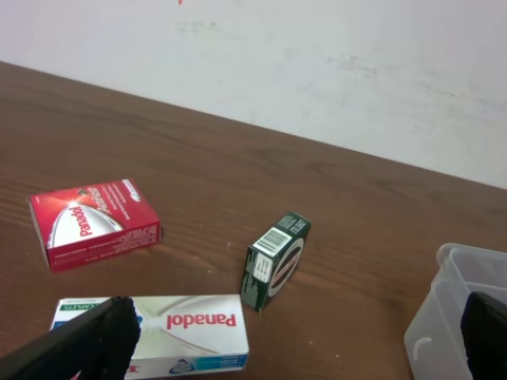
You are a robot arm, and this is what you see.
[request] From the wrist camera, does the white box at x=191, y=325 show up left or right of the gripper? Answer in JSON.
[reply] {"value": "left"}
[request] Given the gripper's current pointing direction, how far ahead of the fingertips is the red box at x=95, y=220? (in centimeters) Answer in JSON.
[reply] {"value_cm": 17.7}
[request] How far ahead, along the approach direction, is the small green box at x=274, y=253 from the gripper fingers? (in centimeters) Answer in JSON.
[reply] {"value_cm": 14.1}
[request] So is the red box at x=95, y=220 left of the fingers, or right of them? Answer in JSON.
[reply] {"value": "left"}
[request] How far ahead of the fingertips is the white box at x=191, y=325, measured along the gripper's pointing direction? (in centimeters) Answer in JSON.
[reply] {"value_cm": 9.9}
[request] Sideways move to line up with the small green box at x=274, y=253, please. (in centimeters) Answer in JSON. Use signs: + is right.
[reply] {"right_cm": -1.3}
